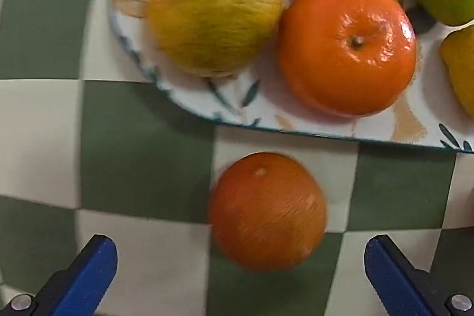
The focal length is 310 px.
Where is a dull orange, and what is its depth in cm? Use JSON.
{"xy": [267, 209], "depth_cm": 11.5}
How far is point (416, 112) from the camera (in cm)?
15.1
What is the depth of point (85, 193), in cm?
15.9
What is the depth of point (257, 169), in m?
0.124
